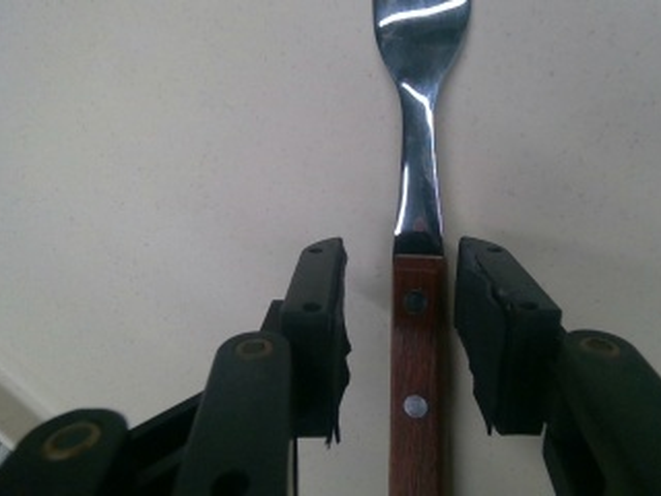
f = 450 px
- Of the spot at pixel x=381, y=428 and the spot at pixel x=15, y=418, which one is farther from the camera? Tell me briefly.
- Looks like the spot at pixel x=15, y=418.
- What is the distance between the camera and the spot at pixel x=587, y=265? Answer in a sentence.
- I'd say 10.6 centimetres.
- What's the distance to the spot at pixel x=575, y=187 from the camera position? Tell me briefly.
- 10.5 centimetres, roughly.
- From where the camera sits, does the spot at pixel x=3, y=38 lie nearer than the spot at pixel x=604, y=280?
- no
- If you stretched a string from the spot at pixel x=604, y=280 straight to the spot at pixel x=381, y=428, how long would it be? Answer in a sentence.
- I get 7.3 centimetres.
